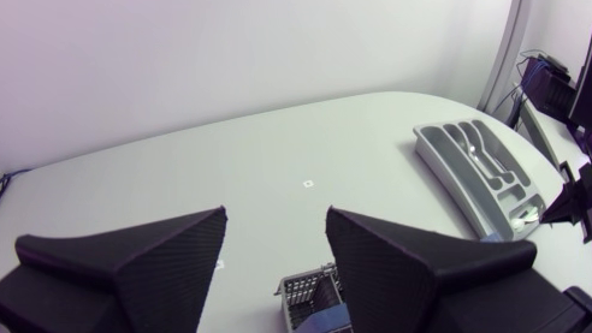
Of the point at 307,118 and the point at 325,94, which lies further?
the point at 325,94

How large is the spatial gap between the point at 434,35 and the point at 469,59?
329mm

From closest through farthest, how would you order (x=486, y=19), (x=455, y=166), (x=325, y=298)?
1. (x=325, y=298)
2. (x=455, y=166)
3. (x=486, y=19)

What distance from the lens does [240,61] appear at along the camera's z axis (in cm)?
59.3

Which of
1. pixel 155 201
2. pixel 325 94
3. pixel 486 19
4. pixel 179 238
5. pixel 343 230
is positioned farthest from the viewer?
pixel 486 19

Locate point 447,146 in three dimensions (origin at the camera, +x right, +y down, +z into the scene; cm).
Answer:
(37.2, -4.4, 59.7)

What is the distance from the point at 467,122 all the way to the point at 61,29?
1.006m

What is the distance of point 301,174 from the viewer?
1.813ft

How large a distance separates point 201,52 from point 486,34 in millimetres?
1185

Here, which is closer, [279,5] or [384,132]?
[279,5]

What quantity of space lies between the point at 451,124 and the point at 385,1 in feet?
1.243

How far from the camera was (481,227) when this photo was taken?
16.85 inches

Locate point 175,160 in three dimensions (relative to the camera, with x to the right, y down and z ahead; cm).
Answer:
(-26.3, -1.1, 55.5)

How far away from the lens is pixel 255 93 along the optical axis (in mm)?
668

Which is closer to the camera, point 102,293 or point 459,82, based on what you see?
point 102,293

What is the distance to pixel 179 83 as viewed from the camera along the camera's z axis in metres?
0.563

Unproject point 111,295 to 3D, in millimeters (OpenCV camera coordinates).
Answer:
(-34, 25, 38)

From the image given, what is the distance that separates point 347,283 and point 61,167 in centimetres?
73.3

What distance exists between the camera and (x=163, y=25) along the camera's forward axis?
457mm

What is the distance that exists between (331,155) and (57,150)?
2.291 feet

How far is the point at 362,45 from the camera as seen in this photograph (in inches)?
27.66

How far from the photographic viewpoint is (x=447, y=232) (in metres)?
0.464

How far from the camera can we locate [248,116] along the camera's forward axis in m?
0.687
